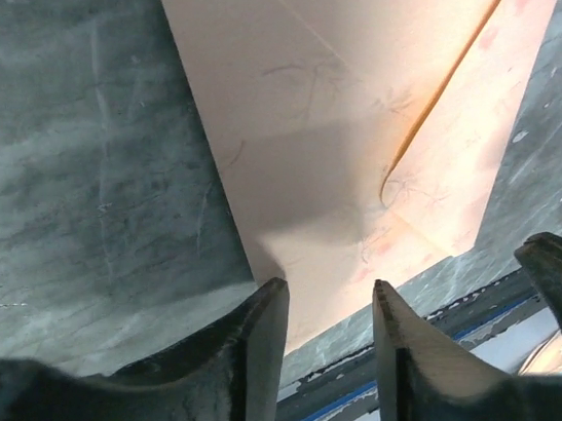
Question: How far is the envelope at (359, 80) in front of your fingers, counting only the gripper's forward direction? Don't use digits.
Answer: two centimetres

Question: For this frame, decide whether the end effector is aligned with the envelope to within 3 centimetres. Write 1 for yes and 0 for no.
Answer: 0

